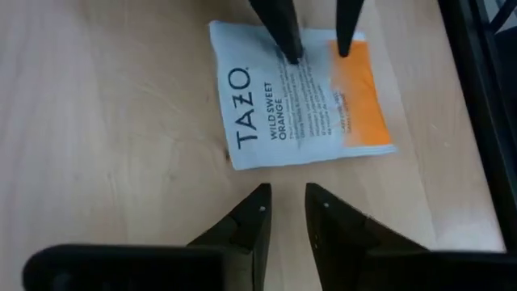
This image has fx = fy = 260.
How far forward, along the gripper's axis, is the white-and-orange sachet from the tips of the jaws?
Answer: 0.8 inches
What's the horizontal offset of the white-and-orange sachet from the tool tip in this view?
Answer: right: 0.3 inches
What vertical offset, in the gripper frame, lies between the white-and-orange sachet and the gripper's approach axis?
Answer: up: 1.5 inches
